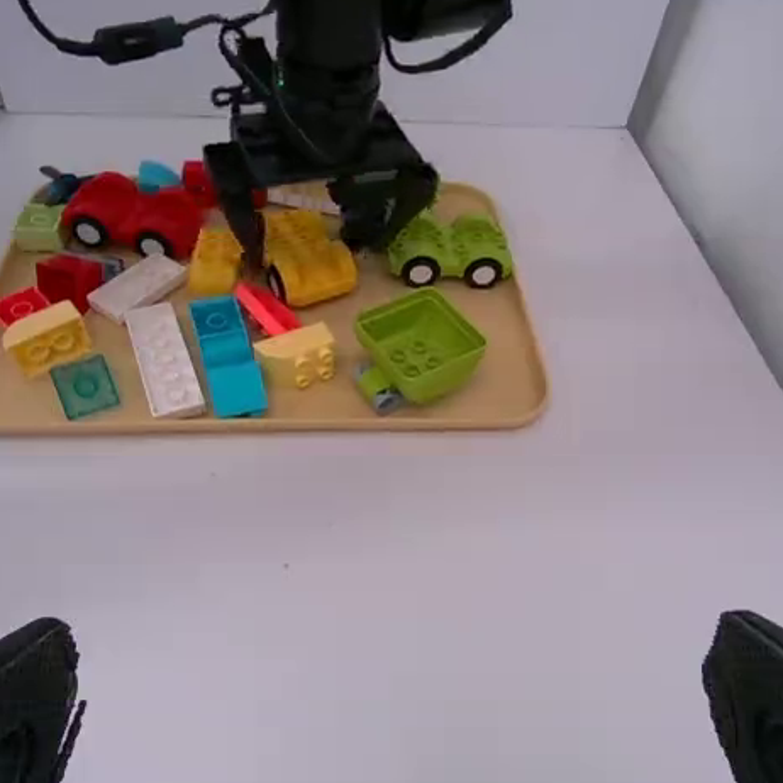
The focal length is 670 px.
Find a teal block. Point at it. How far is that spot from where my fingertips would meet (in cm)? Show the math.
Where the fingertips would meet: at (396, 653), depth ≈ 9.5 cm
Teal block: at (82, 383), depth ≈ 41.1 cm
Ahead = object depth - fingertip depth = 41.1 - 9.5 = 31.6 cm
Right of the fingertips ≈ -19.3 cm
Down from the fingertips ≈ -5.1 cm
Distance = sqrt(ahead^2 + right^2 + down^2) = sqrt(31.6^2 + (-19.3)^2 + (-5.1)^2) = 37.4 cm
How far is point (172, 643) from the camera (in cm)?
32.8
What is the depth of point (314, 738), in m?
0.31
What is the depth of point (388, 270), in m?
0.52
